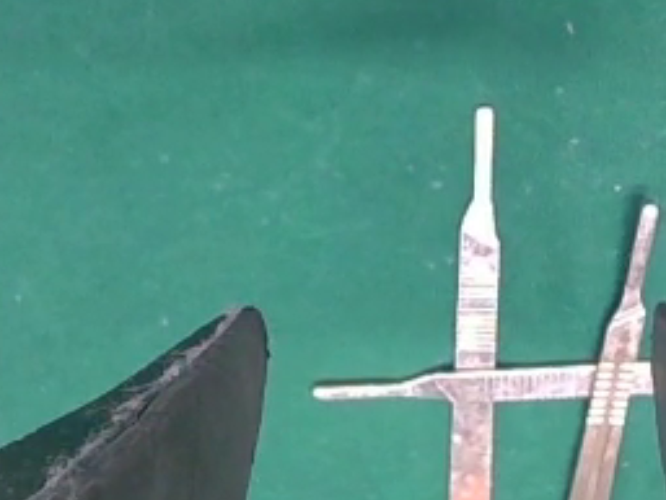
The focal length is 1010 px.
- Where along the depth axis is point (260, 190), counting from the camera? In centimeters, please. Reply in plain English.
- In camera coordinates, point (260, 190) has a depth of 23.1 centimeters.
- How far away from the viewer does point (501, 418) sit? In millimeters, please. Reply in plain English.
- Seen from the camera, point (501, 418) lies at a depth of 261 millimeters.
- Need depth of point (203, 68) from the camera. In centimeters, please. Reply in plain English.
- Point (203, 68) lies at roughly 21.6 centimeters from the camera.
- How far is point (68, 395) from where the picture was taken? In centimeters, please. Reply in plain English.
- Point (68, 395) is at a depth of 26.8 centimeters.
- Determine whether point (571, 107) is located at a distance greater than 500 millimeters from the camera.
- No.
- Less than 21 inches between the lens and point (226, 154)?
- Yes.
